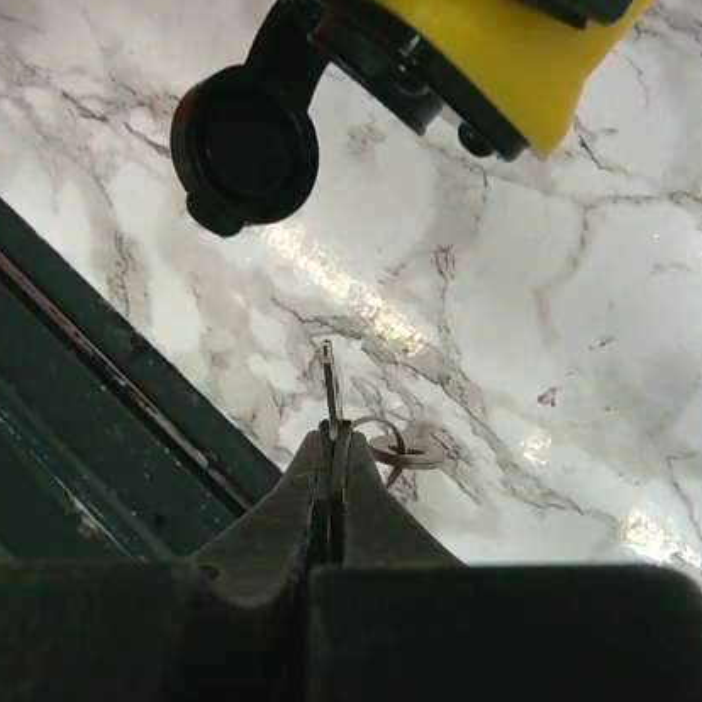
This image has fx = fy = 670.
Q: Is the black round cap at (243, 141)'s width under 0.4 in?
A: Nope
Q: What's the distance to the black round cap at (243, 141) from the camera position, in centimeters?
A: About 9.6 cm
